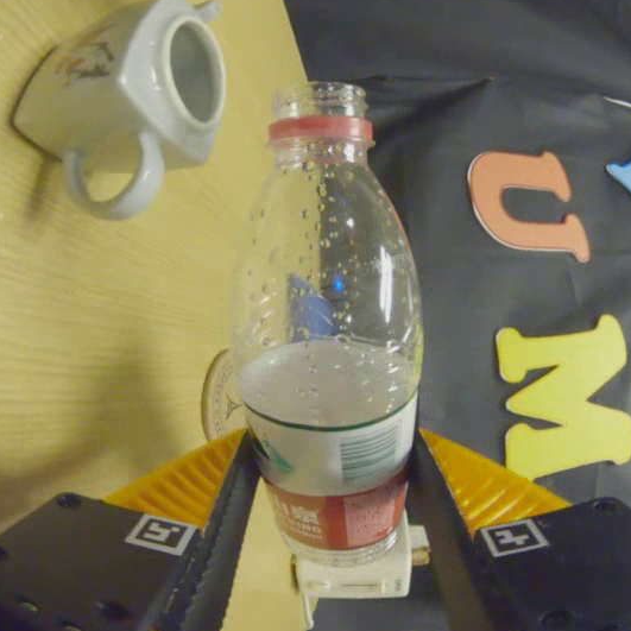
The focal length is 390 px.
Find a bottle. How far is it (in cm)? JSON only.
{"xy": [323, 290], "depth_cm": 10.3}
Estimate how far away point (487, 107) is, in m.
0.701
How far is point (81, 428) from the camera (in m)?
0.129
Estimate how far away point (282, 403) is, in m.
0.109
